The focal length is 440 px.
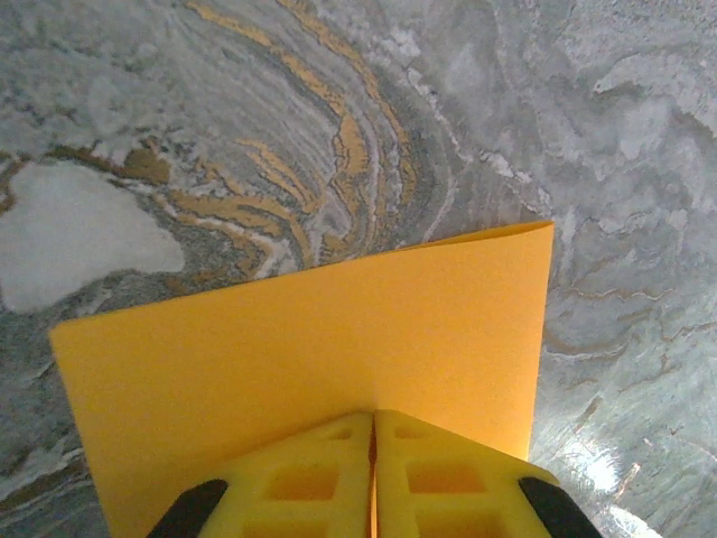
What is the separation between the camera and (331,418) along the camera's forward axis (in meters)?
0.085

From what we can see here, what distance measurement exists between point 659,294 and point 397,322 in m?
0.115

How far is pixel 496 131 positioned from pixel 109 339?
0.259ft

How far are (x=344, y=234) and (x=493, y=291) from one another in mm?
41

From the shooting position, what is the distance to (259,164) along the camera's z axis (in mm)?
66

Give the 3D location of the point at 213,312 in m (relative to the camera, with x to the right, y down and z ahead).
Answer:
(-0.023, 0.007, 0.067)

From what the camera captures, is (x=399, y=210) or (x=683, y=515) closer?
(x=399, y=210)

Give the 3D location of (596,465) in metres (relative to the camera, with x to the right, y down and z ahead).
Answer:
(0.086, 0.072, 0.160)

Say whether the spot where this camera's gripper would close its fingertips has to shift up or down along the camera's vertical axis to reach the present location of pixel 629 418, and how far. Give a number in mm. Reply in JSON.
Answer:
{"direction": "down", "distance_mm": 21}

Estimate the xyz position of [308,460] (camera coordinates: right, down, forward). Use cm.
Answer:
(-0.9, 3.1, 7.1)

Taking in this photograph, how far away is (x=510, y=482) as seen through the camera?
0.062 meters

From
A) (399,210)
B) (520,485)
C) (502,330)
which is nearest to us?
(520,485)

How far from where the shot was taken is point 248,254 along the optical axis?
69 millimetres

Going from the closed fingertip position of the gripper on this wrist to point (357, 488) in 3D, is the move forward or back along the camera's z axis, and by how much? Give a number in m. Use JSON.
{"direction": "back", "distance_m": 0.031}

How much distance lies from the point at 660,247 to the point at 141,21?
0.503 feet

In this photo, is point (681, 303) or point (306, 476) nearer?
point (306, 476)

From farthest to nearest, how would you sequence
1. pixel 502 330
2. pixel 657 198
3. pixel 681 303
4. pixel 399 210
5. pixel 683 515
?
1. pixel 683 515
2. pixel 681 303
3. pixel 657 198
4. pixel 502 330
5. pixel 399 210

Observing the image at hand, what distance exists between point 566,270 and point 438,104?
0.062 m

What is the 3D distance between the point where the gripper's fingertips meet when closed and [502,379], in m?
0.038

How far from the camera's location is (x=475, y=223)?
9.4 centimetres

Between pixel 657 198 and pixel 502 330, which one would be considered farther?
pixel 657 198

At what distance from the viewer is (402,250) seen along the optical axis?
0.084m

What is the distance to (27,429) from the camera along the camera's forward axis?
0.059 meters

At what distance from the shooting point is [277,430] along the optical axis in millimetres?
80

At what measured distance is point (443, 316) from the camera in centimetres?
9.3

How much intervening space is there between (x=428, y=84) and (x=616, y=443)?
0.156 metres

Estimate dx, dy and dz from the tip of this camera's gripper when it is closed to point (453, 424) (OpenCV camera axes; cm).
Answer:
(2.0, 0.2, 1.2)
